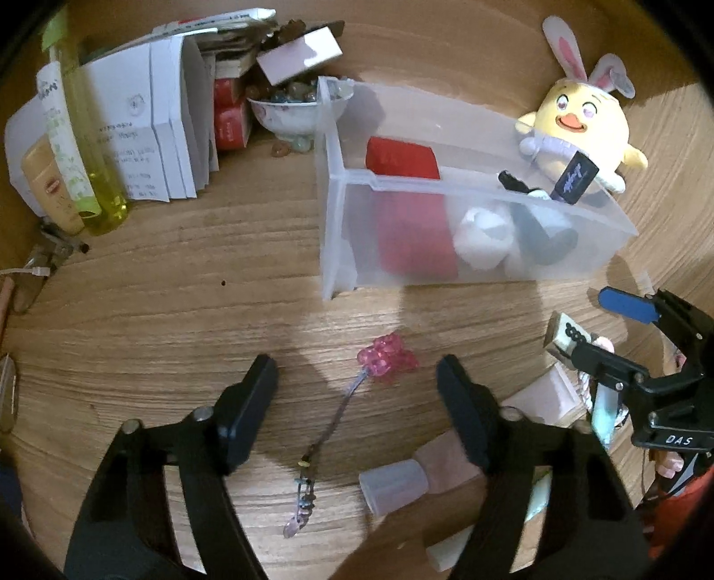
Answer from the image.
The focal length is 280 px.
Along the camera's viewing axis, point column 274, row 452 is 0.102m out.
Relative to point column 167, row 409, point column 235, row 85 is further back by 0.065m.
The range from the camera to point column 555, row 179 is 0.228m.
